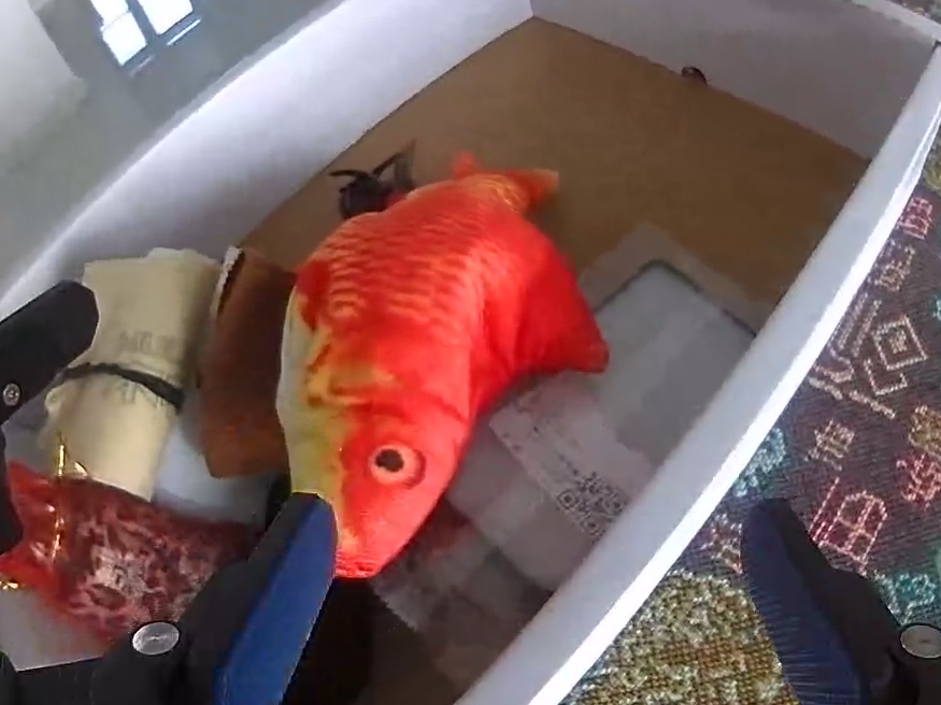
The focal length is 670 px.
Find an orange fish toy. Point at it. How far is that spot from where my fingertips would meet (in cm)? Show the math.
Where the fingertips would meet: pixel (538, 512), depth ≈ 12.9 cm
Orange fish toy: pixel (430, 303), depth ≈ 20.3 cm
Ahead = object depth - fingertip depth = 20.3 - 12.9 = 7.4 cm
Right of the fingertips ≈ -3.3 cm
Down from the fingertips ≈ -4.4 cm
Distance = sqrt(ahead^2 + right^2 + down^2) = sqrt(7.4^2 + (-3.3)^2 + (-4.4)^2) = 9.2 cm
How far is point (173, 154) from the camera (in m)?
0.30
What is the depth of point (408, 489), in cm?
18.2
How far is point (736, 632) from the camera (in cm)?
23.8
